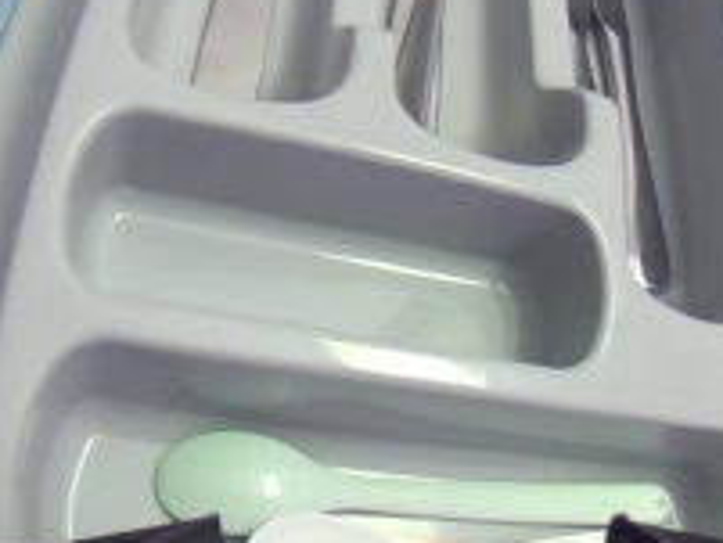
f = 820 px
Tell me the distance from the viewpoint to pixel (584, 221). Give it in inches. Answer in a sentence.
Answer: Pixel (584, 221) appears at a camera distance of 7.7in.
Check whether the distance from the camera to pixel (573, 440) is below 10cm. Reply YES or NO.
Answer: NO
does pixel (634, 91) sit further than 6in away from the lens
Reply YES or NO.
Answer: YES
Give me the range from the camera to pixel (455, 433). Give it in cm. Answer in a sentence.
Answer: From the viewpoint of this photo, pixel (455, 433) is 19.5cm away.
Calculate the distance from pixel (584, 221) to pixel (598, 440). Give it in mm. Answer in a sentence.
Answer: The distance separating pixel (584, 221) and pixel (598, 440) is roughly 56mm.
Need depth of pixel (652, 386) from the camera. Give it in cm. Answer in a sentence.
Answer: Seen from the camera, pixel (652, 386) lies at a depth of 18.9cm.
